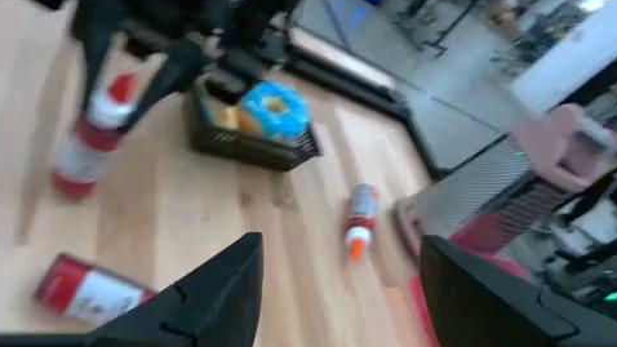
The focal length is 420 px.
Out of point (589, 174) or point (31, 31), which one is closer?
point (31, 31)

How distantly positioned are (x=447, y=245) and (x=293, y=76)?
639 millimetres

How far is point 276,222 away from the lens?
456 mm

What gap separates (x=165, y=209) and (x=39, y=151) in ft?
0.372

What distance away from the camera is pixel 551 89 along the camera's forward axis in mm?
4040

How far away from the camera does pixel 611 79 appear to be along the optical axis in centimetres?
394.1

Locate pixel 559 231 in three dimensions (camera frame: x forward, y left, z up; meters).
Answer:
(3.310, -1.988, -0.461)

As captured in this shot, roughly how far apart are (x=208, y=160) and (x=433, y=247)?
0.386 m

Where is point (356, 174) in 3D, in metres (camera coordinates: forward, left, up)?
(0.619, -0.071, -0.002)

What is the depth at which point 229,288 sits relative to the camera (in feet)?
0.248

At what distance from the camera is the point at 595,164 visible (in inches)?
19.57

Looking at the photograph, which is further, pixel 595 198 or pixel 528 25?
pixel 528 25

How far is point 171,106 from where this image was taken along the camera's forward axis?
1.559 ft

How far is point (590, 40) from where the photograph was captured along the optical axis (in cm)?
379.6

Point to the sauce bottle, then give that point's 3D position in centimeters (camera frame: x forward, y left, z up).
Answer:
(91, 139), at (29.4, 15.4, 2.4)

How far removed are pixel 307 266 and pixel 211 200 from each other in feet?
0.401

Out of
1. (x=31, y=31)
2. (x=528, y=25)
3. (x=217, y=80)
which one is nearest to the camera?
(x=217, y=80)

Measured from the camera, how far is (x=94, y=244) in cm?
32.1
